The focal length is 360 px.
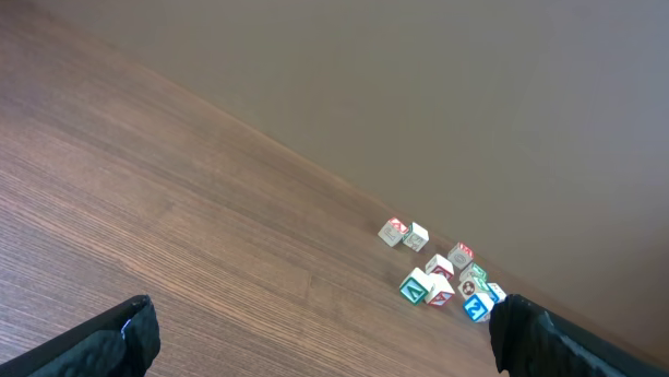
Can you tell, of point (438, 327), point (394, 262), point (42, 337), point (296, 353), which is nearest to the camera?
point (42, 337)

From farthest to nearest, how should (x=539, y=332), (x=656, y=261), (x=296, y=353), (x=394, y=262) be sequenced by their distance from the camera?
(x=656, y=261) > (x=394, y=262) > (x=296, y=353) > (x=539, y=332)

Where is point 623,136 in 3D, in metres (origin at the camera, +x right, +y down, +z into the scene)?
(0.482, -0.087, 0.590)

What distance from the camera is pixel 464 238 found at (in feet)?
2.29

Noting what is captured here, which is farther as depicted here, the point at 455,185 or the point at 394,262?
the point at 455,185

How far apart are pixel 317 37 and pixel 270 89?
0.11m

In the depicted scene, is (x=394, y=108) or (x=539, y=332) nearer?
(x=539, y=332)

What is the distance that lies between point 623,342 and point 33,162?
1.09 metres

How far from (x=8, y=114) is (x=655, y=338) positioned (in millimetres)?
1197

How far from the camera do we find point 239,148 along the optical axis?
528 mm

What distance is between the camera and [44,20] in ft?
1.67

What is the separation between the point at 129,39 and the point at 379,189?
0.49m

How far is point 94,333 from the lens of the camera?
0.233 feet

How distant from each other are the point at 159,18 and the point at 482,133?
0.55 metres

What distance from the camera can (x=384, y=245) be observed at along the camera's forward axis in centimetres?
53.5

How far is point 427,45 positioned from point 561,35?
0.20 metres

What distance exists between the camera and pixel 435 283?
0.47m

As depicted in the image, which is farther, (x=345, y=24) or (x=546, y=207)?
(x=546, y=207)

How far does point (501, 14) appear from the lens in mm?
518

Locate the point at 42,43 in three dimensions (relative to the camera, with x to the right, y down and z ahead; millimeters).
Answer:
(-386, -191, 457)

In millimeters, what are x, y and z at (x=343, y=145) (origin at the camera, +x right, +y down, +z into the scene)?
(15, -74, 623)

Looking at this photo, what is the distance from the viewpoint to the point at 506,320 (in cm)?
9.6

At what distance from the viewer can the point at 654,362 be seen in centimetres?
79.6
